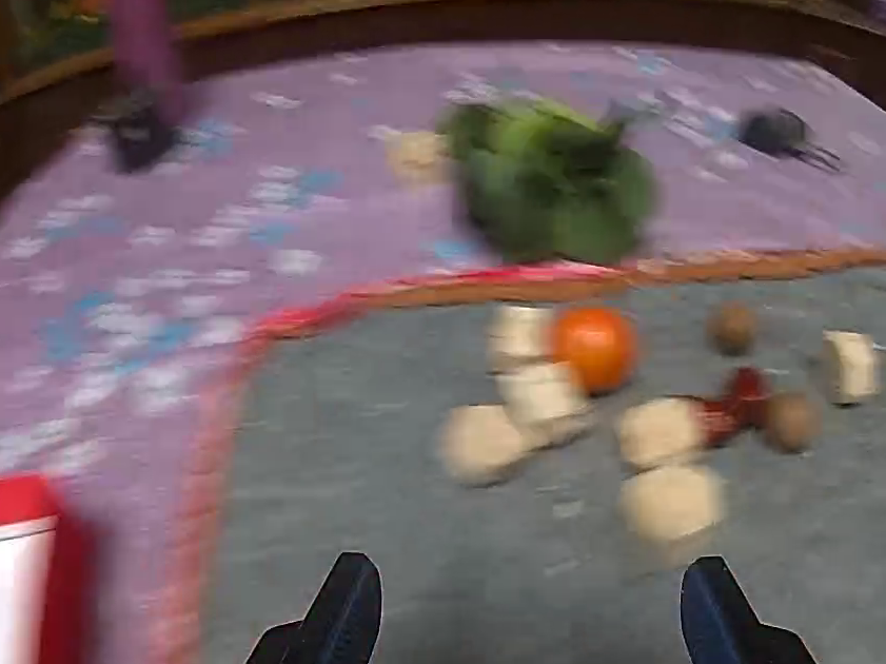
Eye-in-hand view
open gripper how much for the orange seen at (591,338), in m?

0.033

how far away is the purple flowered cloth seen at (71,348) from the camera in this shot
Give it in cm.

29.0

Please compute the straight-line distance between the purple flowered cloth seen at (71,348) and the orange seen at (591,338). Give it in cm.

27.8

